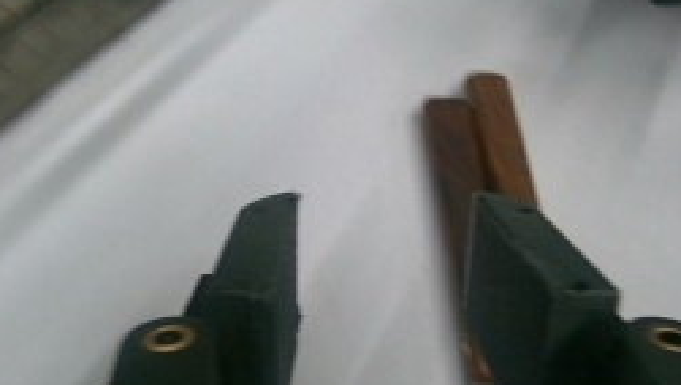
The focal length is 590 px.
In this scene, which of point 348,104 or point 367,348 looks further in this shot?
point 348,104

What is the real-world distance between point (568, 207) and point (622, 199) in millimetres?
22

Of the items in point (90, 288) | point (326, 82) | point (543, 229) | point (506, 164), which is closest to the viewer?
point (543, 229)

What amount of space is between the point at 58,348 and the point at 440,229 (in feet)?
0.370

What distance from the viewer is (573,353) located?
0.235ft

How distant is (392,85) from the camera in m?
0.217

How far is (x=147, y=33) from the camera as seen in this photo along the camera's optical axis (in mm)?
211

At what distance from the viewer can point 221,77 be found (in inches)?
8.10

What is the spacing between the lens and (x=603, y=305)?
0.071m

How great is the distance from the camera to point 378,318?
164 millimetres

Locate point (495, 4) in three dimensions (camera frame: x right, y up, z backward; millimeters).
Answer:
(66, 81, -255)

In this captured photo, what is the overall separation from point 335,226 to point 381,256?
0.055 ft

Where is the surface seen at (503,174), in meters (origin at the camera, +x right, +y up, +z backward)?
(0.051, 0.005, -0.185)

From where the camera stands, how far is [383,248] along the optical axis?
177 mm

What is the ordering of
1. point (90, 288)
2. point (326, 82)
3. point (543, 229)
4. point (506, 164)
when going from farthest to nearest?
point (326, 82) > point (506, 164) > point (90, 288) > point (543, 229)

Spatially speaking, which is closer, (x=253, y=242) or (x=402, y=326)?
(x=253, y=242)

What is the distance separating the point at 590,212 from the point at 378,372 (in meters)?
0.094

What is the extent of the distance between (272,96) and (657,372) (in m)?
0.163

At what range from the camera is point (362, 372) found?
0.509 feet

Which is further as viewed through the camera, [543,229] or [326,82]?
[326,82]

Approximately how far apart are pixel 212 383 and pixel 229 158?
0.131 m

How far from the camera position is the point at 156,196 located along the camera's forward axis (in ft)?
0.574

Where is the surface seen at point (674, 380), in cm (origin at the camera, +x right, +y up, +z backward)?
(3.4, -1.9, -6.0)
